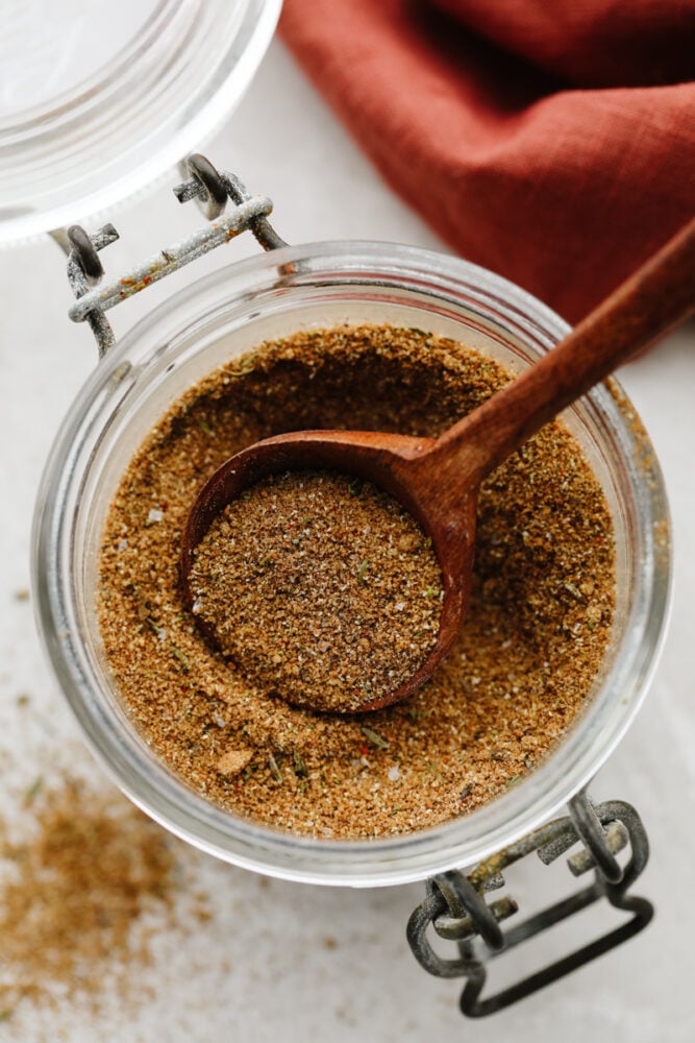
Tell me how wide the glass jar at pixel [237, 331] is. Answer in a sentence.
My estimate is 3.9 in.
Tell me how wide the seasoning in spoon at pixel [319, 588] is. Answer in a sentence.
My estimate is 1.5 in.
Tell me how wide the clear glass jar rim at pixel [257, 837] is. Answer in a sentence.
My estimate is 3.8 in.
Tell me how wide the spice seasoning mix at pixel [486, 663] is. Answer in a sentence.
My estimate is 3.2 in.
